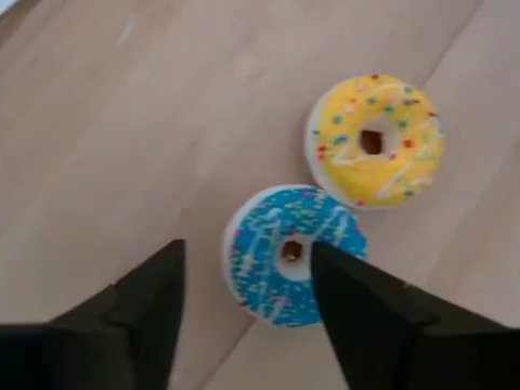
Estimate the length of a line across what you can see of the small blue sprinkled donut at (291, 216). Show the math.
Actual size ≈ 4.4 cm
Edge pixels: (247, 309), (327, 196)
Apparent size = √((327 - 247)² + (309 - 196)²) = 138 px
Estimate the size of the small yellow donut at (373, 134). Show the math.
Actual size ≈ 5.0 cm
Edge pixels: (308, 163), (438, 120)
Apparent size = √((438 - 308)² + (163 - 120)²) = 137 px
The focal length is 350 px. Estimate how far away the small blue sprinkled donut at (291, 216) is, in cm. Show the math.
Depth = focal length · actual size / apparent size = 350 · 4.4 / 138 = 11.2 cm
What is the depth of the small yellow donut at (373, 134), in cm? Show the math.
Depth = focal length · actual size / apparent size = 350 · 5.0 / 137 = 12.8 cm
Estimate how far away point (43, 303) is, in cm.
12.4
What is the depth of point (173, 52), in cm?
13.1
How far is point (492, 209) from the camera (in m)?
0.148
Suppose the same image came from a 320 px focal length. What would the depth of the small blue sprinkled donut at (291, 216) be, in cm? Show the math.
Depth = focal length · actual size / apparent size = 320 · 4.4 / 138 = 10.2 cm
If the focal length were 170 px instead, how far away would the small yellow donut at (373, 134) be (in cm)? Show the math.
Depth = focal length · actual size / apparent size = 170 · 5.0 / 137 = 6.2 cm
